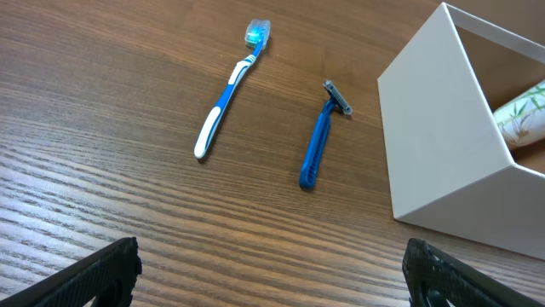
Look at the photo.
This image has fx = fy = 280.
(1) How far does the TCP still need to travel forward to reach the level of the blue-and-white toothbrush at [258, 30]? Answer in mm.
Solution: Approx. 259 millimetres.
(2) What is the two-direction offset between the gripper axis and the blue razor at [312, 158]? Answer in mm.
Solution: Right: 35 millimetres, then down: 34 millimetres.
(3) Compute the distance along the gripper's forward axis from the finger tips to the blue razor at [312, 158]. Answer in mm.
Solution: Approx. 139 millimetres.
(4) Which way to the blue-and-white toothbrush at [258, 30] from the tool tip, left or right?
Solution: Left.
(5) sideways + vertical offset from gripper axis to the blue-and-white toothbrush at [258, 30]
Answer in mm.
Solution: Left: 16 millimetres, then up: 61 millimetres.
